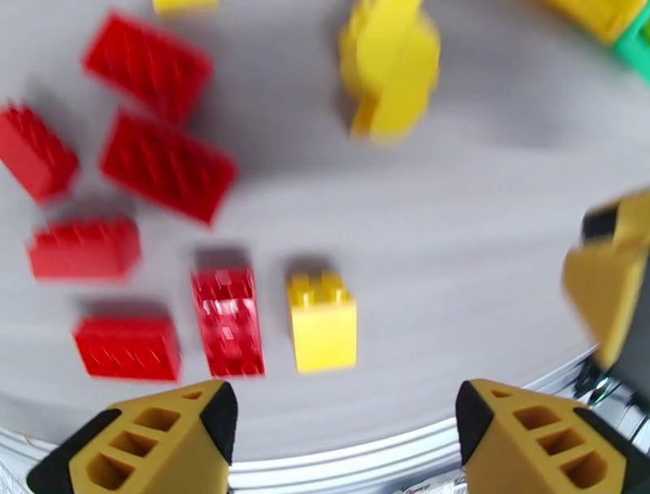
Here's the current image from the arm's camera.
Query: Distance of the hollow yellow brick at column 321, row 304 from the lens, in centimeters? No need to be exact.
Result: 16 centimeters
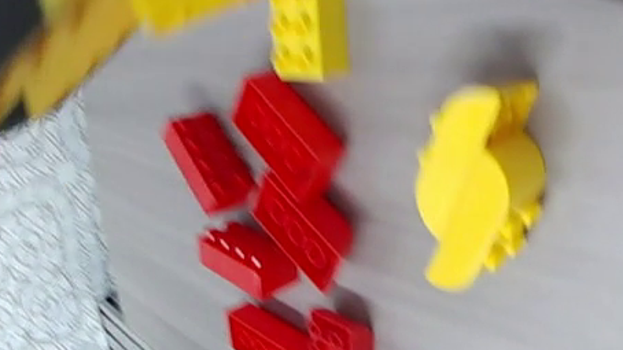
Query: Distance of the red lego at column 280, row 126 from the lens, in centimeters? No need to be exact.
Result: 29 centimeters
